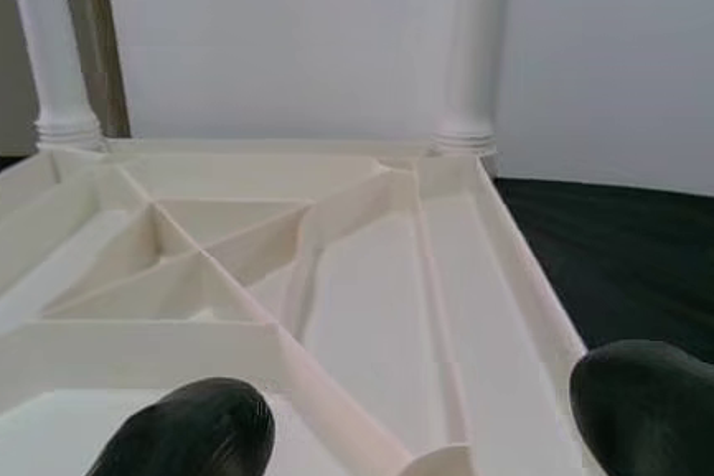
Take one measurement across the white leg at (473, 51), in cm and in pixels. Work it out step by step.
Real span ≈ 4.0 cm
Opposite edges: (450, 50), (500, 54)
Apparent span = √((500 − 450)² + (54 − 50)²) = 50 px
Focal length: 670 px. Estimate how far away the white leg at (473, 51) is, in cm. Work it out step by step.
Distance from the camera = focal length × real span ÷ apparent span = 670 × 4.0 ÷ 50 = 53.6 cm
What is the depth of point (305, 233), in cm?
40.9
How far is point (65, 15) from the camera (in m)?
0.507
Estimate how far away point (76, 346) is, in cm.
26.4
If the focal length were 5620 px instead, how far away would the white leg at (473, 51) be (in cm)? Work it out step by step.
Distance from the camera = focal length × real span ÷ apparent span = 5620 × 4.0 ÷ 50 = 449.6 cm
